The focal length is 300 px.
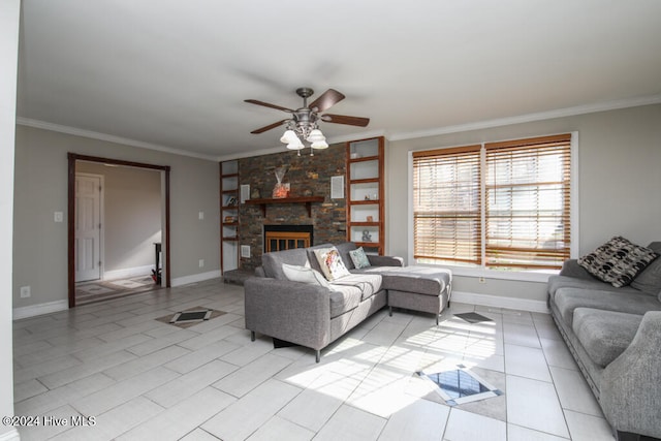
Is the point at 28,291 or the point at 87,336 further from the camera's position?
the point at 28,291

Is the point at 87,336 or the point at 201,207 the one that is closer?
the point at 87,336

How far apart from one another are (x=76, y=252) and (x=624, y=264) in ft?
27.6

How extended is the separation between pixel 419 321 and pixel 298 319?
1618mm

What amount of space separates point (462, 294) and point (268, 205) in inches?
148

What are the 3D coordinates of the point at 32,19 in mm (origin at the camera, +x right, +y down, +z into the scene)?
(-1915, -1294, 1943)

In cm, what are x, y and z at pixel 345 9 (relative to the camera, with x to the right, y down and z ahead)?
(9, -133, 191)

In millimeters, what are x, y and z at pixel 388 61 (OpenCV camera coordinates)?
(492, -1342, 2551)

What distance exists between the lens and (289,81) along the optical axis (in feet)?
9.41

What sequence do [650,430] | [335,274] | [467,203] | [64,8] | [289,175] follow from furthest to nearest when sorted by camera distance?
1. [289,175]
2. [467,203]
3. [335,274]
4. [64,8]
5. [650,430]

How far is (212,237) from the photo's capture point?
6.32 meters

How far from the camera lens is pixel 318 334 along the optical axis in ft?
8.33

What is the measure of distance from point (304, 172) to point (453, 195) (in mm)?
2530

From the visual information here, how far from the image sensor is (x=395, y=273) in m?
3.75

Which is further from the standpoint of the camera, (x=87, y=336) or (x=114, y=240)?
(x=114, y=240)

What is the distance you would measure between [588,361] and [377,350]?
1.51 metres

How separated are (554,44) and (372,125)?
2.33 meters

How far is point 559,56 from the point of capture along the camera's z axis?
2469 millimetres

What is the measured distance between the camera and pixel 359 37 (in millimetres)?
2207

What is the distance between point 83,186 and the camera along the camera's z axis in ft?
19.7

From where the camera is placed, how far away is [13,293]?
12.4 feet

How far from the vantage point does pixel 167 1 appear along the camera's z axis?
1.82 m

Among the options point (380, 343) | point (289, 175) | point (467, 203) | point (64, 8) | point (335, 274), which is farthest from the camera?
point (289, 175)
